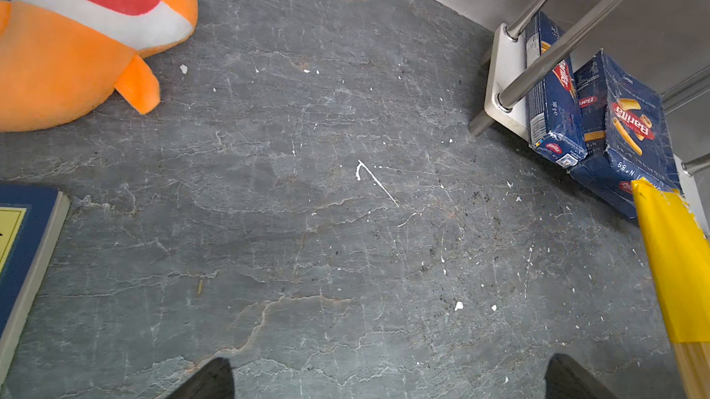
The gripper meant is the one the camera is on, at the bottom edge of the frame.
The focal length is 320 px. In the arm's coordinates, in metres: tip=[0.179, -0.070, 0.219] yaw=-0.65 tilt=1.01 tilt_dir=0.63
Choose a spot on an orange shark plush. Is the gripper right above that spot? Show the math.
Orange shark plush: pixel (103, 5)
Spot straight below the gripper: (280, 377)
Offset right in the image ≈ -0.177 m
Offset up in the image ≈ 0.235 m
Image right, in the arm's axes = (cos(yaw), sin(yaw)) = (cos(-0.65), sin(-0.65)) = (0.796, -0.605)
Image up, in the arm's axes = (-sin(yaw), cos(yaw)) = (0.605, 0.796)
Move = offset right * image right + offset up * image up = -0.177 * (0.796, -0.605) + 0.235 * (0.605, 0.796) = (0.001, 0.294) m
Target = tip + move = (0.179, -0.070) + (0.001, 0.294) = (0.180, 0.224) m
Distance to move = sqrt(0.001^2 + 0.294^2) = 0.294 m
Lined up (within 0.02 m)? 0.294 >= 0.02, so no
